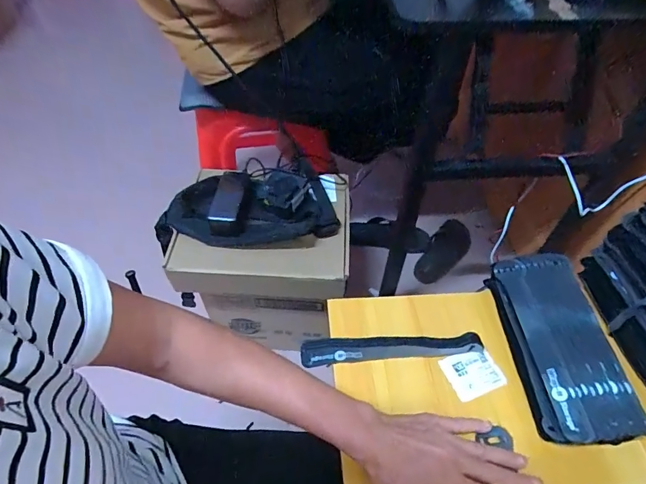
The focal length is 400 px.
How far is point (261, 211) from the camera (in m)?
0.733
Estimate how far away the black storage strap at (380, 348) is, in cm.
44.4
